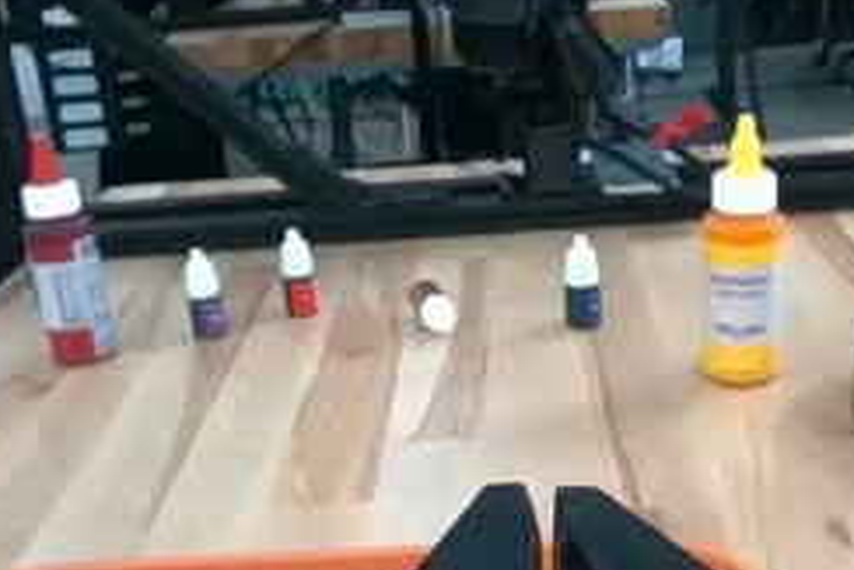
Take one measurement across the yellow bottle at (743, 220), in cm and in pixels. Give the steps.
True size ≈ 11.8 cm
Endpoints: (743, 117), (743, 382)
Size in pixels = 382 - 117 = 265 px
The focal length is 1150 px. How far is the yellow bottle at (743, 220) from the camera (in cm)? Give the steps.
Depth = focal length · true size / size in pixels = 1150 · 11.8 / 265 = 51.2 cm
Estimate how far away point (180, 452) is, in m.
0.51
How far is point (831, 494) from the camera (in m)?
0.43
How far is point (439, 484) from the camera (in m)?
0.46
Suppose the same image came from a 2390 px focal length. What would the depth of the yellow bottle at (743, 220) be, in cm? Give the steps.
Depth = focal length · true size / size in pixels = 2390 · 11.8 / 265 = 106.4 cm
